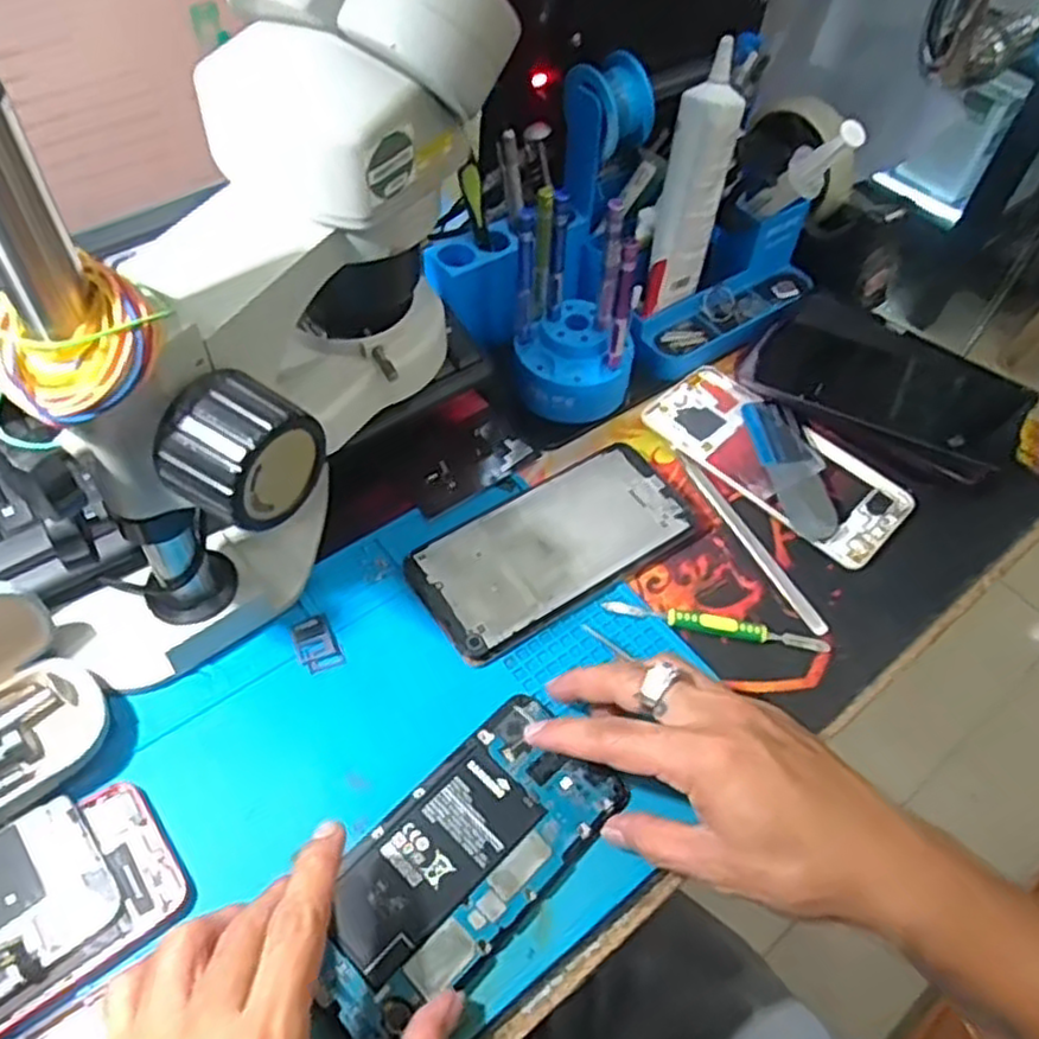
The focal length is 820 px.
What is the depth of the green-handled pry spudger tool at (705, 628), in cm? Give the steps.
Edges: (602, 604), (831, 647)
True size across the line of sight ≈ 12.7 cm
Size in the image = √((831 - 602)² + (647 - 604)²) = 233 px
Depth = focal length × true size / size in the image = 820 × 12.7 / 233 = 44.7 cm
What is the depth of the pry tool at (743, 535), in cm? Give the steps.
Edges: (679, 453), (825, 636)
True size across the line of sight ≈ 13.8 cm
Size in the image = √((825 - 679)² + (636 - 453)²) = 234 px
Depth = focal length × true size / size in the image = 820 × 13.8 / 234 = 48.4 cm
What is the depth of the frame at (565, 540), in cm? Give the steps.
Edges: (435, 620), (661, 478)
True size across the line of sight ≈ 15.1 cm
Size in the image = √((661 - 435)² + (620 - 478)²) = 267 px
Depth = focal length × true size / size in the image = 820 × 15.1 / 267 = 46.4 cm
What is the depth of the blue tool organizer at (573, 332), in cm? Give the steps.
Edges: (652, 89), (461, 325)
True size across the line of sight ≈ 19.6 cm
Size in the image = √((652 - 461)² + (325 - 89)²) = 304 px
Depth = focal length × true size / size in the image = 820 × 19.6 / 304 = 52.9 cm
